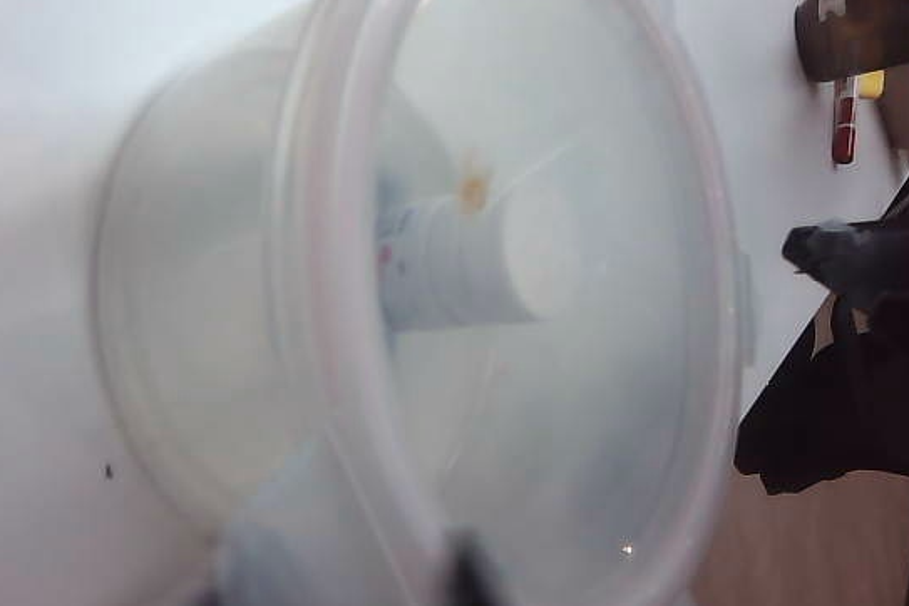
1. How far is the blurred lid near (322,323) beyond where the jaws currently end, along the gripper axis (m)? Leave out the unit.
0.023
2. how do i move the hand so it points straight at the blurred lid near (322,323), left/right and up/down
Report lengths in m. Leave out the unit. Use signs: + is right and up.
-0.006, 0.020
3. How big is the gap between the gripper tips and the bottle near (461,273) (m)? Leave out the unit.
0.086
